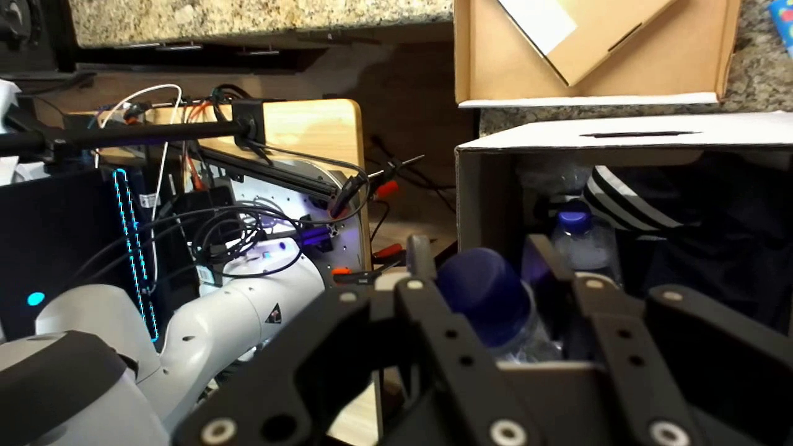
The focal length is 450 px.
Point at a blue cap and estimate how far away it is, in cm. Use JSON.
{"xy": [480, 285], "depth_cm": 15.2}
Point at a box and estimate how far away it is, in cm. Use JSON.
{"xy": [667, 67], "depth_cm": 55.3}
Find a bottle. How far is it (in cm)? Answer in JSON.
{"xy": [585, 240], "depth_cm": 47.2}
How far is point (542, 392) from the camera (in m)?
0.090
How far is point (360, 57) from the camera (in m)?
1.794
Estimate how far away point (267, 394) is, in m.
0.086
